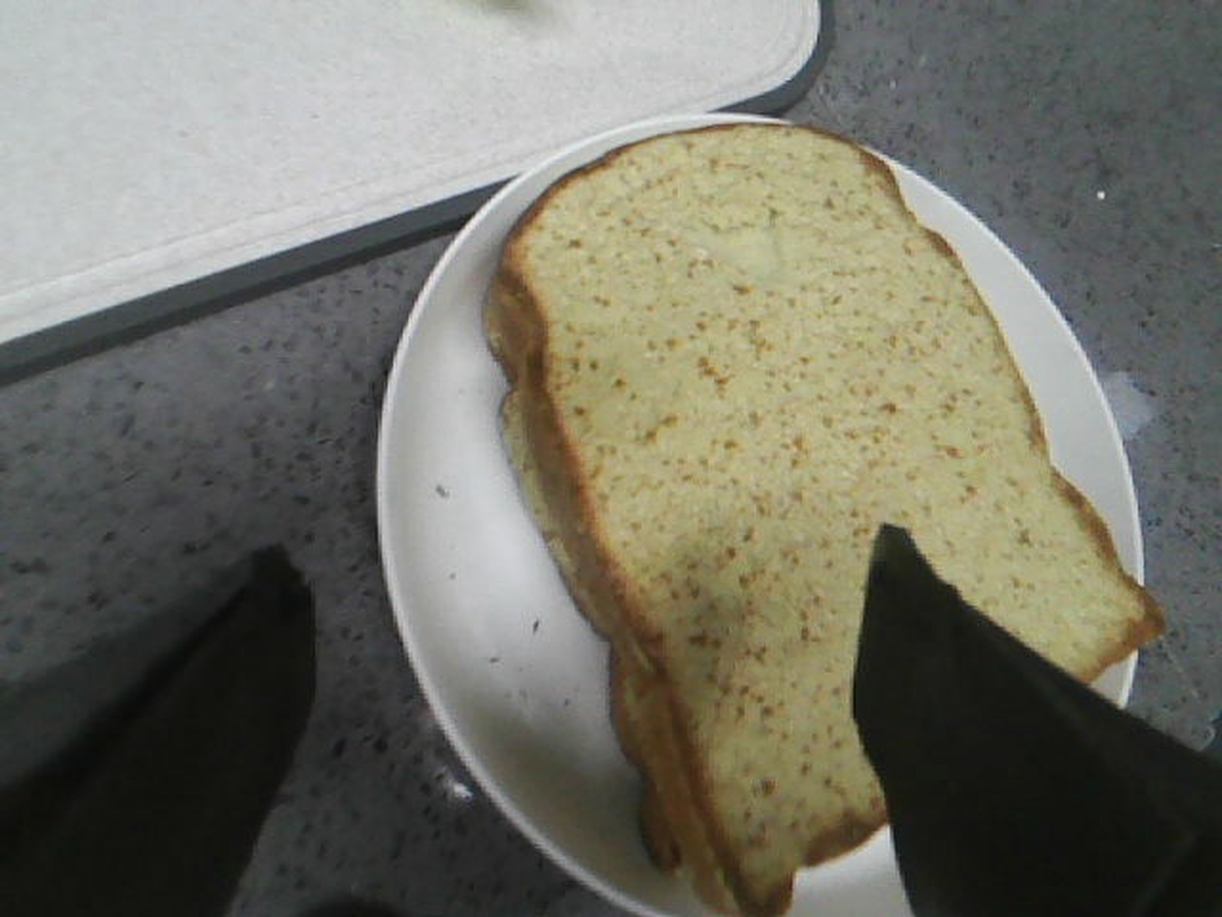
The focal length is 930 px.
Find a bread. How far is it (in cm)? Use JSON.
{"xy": [760, 371], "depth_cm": 18.7}
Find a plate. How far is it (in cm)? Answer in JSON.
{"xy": [506, 660], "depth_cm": 19.0}
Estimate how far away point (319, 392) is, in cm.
20.0
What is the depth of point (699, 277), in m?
0.19
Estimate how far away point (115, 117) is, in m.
0.20
